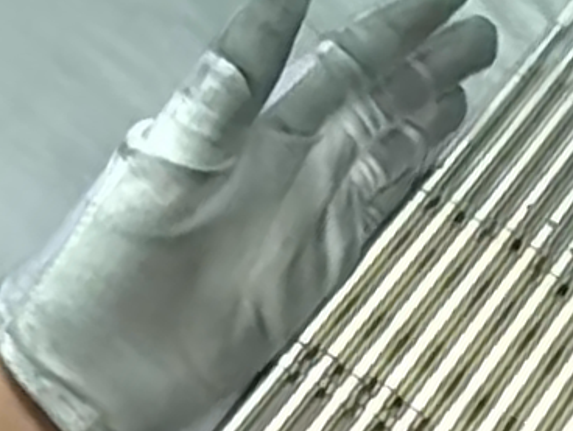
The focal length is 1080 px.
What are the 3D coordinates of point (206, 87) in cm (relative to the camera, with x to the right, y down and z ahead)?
(-1.9, -3.0, 25.6)

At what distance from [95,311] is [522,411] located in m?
0.13

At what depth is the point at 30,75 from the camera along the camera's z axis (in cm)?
37.9

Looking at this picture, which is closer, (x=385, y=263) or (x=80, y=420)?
(x=80, y=420)

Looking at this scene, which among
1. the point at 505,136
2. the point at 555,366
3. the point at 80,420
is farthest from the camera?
the point at 505,136

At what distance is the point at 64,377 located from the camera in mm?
274

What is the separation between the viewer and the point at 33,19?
390 millimetres

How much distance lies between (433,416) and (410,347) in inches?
0.86

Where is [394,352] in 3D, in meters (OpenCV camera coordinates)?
(0.033, 0.041, 0.324)

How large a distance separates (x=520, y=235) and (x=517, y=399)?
0.178 feet

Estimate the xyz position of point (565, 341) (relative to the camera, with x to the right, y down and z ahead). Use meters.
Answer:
(0.085, 0.038, 0.323)

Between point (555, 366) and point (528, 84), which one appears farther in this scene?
point (528, 84)

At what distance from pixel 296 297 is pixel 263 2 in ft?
0.32

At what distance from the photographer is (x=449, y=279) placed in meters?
0.33

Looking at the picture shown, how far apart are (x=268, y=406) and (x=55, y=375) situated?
0.234 feet

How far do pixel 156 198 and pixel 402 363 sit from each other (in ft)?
0.34

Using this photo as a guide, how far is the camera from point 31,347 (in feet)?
0.88

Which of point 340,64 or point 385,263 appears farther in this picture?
point 385,263

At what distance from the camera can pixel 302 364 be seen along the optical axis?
1.060ft

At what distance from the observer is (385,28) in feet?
0.96

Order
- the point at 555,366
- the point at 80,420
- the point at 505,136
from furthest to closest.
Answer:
the point at 505,136 → the point at 555,366 → the point at 80,420

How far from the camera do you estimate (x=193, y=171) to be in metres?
0.26

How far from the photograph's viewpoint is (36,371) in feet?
0.89
